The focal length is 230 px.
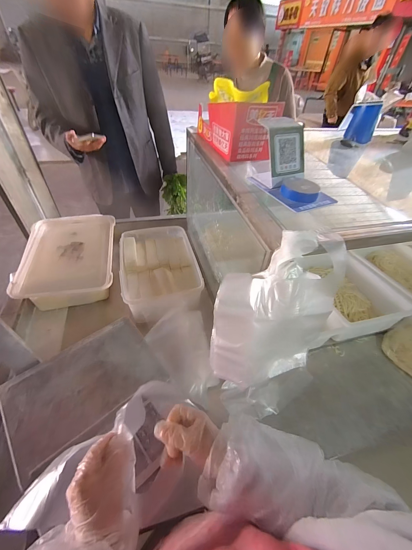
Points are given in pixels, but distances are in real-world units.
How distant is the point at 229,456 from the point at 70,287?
23.77 inches

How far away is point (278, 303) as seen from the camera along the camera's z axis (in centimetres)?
38.2

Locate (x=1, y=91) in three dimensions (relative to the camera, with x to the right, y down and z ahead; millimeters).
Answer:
(-659, -590, 756)

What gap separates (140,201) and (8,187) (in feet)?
1.923

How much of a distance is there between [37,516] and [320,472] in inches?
15.14

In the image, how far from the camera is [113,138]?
109.0 cm

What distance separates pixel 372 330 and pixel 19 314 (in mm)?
1117

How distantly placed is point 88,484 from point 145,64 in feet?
4.619

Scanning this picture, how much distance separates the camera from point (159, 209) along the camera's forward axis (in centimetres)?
154.7

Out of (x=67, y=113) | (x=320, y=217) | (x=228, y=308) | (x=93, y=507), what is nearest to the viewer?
(x=93, y=507)

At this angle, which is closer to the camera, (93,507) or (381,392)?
(93,507)

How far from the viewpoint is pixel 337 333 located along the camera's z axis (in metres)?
0.678

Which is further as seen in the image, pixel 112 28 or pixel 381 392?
pixel 112 28

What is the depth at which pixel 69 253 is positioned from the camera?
2.552ft

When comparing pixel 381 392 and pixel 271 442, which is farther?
pixel 381 392

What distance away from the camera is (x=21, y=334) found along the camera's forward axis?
0.720 meters

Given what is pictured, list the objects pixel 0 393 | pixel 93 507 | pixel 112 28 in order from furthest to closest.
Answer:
1. pixel 112 28
2. pixel 0 393
3. pixel 93 507

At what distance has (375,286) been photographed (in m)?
0.837

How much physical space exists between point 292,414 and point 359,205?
0.958m

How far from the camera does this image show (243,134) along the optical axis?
584mm

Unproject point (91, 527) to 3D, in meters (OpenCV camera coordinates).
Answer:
(-0.128, 0.282, 0.261)

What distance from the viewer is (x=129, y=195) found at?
1274mm

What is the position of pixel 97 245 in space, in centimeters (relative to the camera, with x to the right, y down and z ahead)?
(-37.4, -10.2, 81.0)
